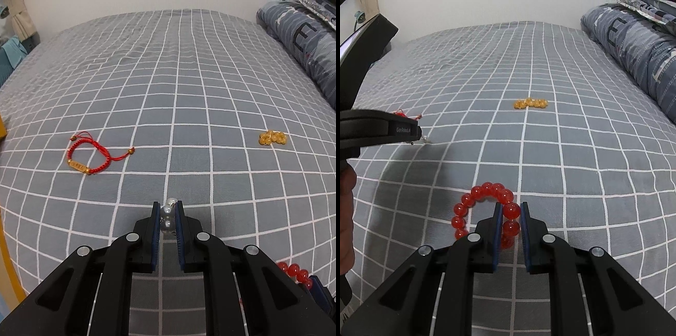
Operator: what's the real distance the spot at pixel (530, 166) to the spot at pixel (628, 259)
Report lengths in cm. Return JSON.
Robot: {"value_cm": 16.2}
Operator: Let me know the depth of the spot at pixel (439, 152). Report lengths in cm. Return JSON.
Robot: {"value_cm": 20.2}
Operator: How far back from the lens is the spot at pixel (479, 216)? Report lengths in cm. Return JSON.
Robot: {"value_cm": 15.6}
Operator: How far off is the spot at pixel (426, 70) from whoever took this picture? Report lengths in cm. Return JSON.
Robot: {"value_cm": 43.2}
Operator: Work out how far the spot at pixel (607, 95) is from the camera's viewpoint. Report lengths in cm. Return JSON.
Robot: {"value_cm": 28.5}
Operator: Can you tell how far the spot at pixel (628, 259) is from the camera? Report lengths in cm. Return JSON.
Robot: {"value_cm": 11.4}
